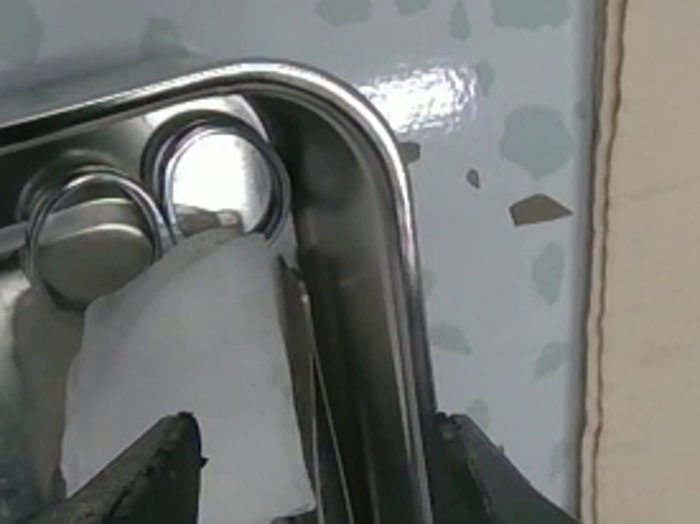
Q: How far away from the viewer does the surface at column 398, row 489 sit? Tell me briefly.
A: It's 0.217 m away.
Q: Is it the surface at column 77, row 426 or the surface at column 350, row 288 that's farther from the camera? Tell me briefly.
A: Probably the surface at column 350, row 288.
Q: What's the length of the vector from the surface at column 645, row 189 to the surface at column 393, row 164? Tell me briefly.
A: Close to 0.104 m.
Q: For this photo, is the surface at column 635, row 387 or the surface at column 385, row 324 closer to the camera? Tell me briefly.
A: Closer: the surface at column 385, row 324
